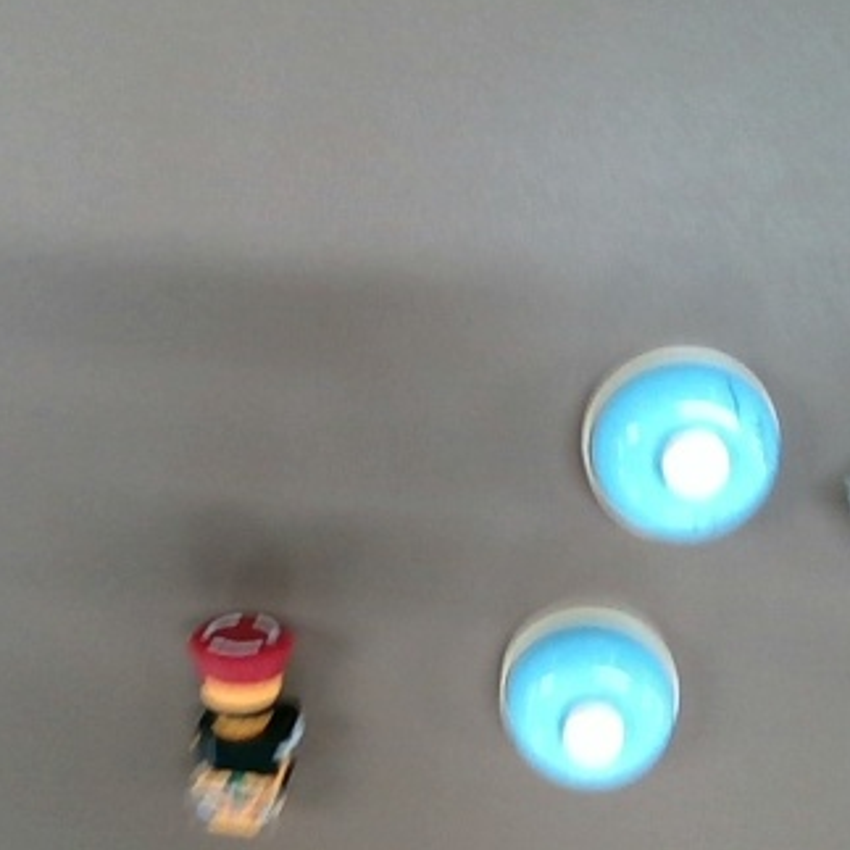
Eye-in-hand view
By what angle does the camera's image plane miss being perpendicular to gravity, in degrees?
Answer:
11 deg.
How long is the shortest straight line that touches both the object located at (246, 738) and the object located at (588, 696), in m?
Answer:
0.075 m.
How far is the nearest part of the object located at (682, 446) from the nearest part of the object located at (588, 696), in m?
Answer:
0.034 m.
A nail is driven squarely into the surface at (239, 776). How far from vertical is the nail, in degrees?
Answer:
4 deg.
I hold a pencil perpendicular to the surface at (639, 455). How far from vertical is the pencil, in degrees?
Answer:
29 deg.
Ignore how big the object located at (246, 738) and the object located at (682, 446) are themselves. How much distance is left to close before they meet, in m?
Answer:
0.119 m.
